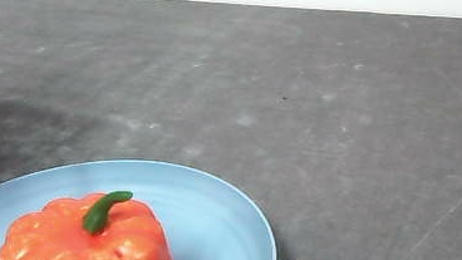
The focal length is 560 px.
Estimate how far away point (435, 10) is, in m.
0.725
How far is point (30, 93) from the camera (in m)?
0.520
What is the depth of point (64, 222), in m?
0.261
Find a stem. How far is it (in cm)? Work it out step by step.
Pixel: (94, 219)
Opposite edges: (85, 230), (121, 191)
Apparent span = sqrt((121 - 85)**2 + (230 - 191)**2) = 53 px
Real span ~ 2.3 cm
Depth = focal length * real span / apparent span = 560 * 2.3 / 53 = 24.3 cm
